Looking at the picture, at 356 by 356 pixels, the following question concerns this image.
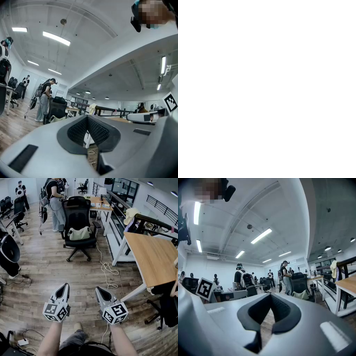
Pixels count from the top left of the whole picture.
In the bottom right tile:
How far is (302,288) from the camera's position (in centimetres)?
113.4

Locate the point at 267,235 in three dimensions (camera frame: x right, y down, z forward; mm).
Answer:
(38, -2133, 3252)

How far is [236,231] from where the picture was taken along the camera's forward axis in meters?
2.42

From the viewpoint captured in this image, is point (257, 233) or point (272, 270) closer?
point (257, 233)

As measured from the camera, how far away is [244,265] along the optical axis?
536.2cm

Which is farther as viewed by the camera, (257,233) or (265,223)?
(257,233)

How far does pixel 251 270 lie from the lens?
225.65 inches

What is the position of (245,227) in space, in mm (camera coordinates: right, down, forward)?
(-1140, -2104, 2320)

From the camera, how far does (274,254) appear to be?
603.7cm

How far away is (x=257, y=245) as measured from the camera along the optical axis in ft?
13.56

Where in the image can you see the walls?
[212,266]

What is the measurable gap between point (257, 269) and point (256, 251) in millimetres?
2204

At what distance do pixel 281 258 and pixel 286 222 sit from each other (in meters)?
3.77

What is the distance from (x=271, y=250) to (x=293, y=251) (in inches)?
90.80

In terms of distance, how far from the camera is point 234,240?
9.925 ft

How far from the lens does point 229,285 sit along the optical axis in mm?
3878

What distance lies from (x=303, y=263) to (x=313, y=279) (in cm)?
426.2

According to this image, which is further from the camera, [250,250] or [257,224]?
[250,250]
